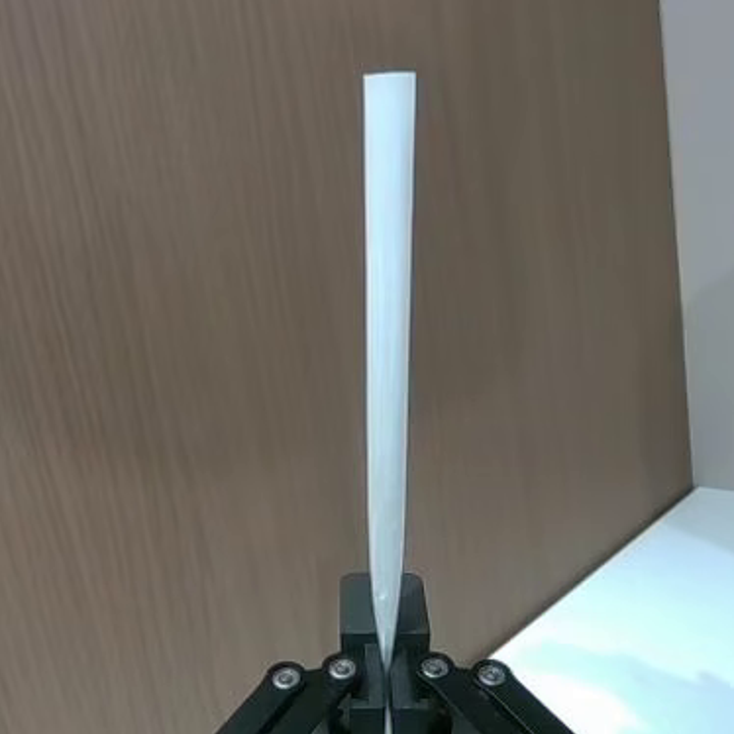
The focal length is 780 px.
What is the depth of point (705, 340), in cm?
69.9
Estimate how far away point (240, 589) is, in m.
0.387
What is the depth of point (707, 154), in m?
0.644
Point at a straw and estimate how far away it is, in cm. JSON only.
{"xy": [385, 348], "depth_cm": 15.2}
